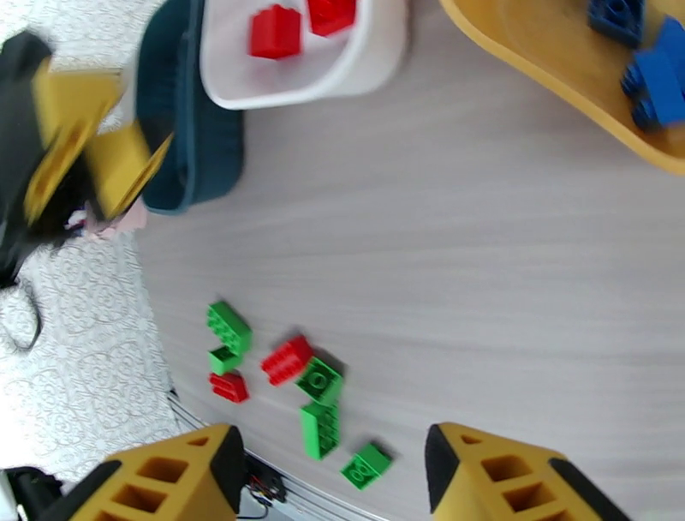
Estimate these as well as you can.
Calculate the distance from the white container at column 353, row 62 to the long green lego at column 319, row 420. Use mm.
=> 292
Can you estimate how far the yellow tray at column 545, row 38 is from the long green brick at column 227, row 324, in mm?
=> 396
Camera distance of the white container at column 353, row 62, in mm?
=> 162
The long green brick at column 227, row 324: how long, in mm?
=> 67
